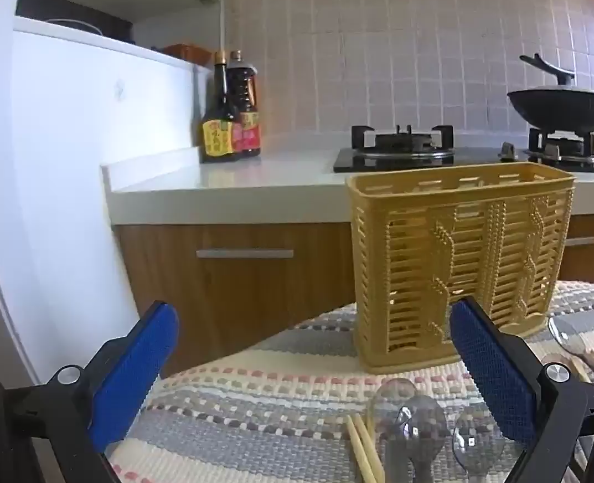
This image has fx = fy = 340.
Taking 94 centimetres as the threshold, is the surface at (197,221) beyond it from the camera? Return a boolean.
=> False
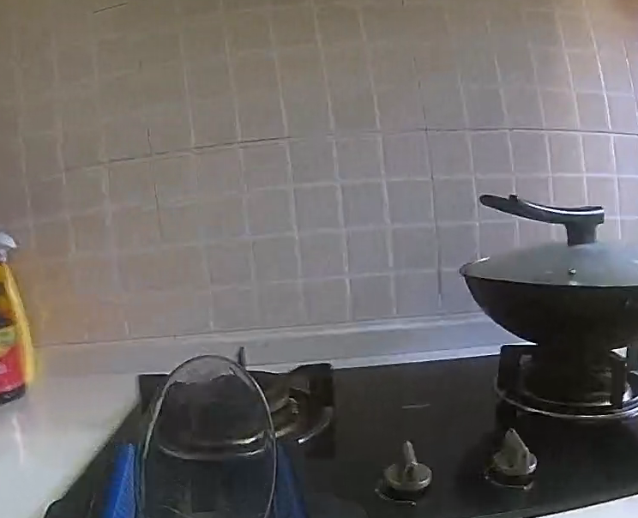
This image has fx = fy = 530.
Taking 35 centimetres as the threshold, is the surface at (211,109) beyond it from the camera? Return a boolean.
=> True
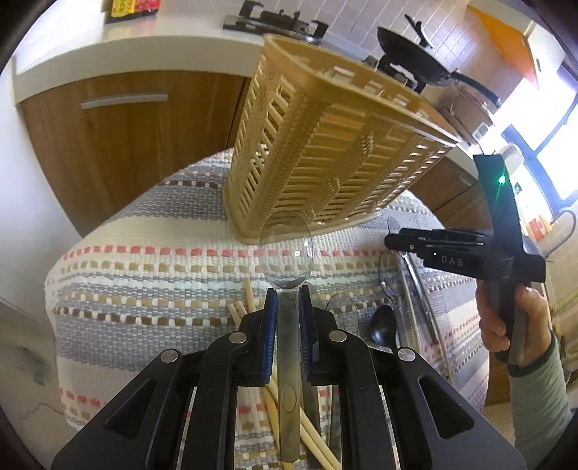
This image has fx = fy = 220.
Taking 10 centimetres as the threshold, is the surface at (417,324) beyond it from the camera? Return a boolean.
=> True
